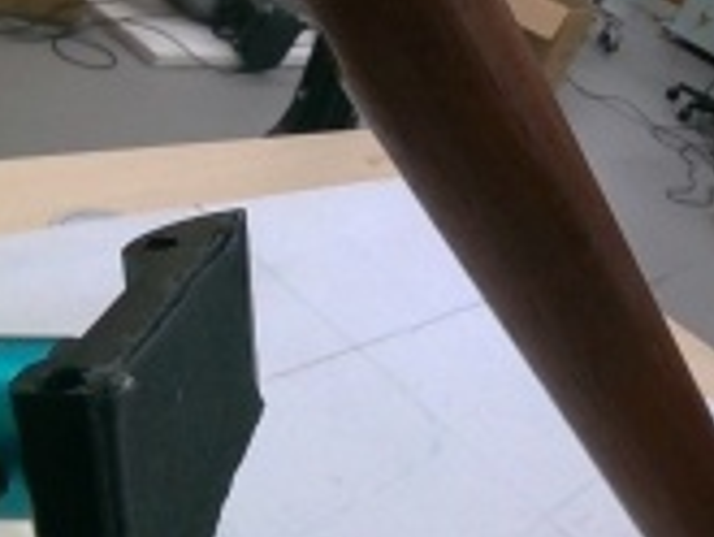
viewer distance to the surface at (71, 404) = 70 millimetres
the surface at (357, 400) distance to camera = 439 millimetres
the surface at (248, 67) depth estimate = 2443 millimetres
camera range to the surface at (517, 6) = 2839 millimetres
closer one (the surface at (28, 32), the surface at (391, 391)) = the surface at (391, 391)
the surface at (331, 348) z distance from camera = 466 millimetres
